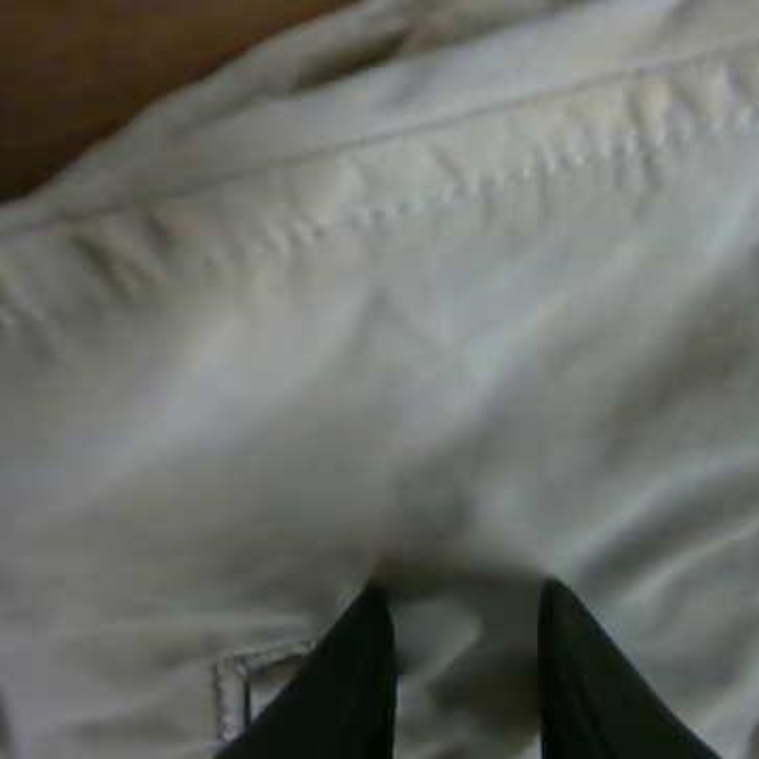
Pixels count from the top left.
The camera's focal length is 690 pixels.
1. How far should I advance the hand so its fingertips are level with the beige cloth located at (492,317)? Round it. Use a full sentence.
Along the tool axis, the beige cloth located at (492,317) sits beyond the tool tip by 2 centimetres.
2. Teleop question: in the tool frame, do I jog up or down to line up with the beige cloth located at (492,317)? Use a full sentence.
To aim directly at the beige cloth located at (492,317), the end effector must shift, in its own frame, up.
